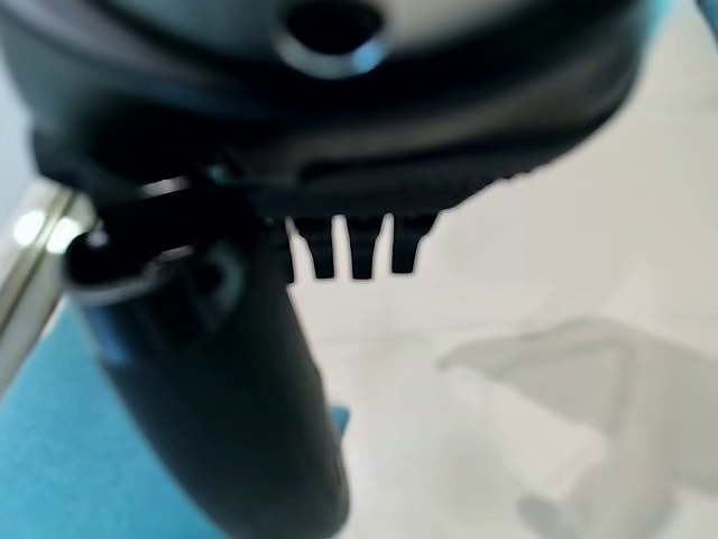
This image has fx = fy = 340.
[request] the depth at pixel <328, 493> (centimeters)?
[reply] about 10.0 cm
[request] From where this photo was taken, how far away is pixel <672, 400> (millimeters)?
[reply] about 211 mm
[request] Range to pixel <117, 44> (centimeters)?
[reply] about 4.0 cm
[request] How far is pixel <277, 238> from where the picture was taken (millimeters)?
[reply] about 93 mm
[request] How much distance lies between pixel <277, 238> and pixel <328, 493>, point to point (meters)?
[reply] about 0.076 m
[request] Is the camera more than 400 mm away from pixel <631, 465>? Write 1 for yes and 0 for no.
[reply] 0
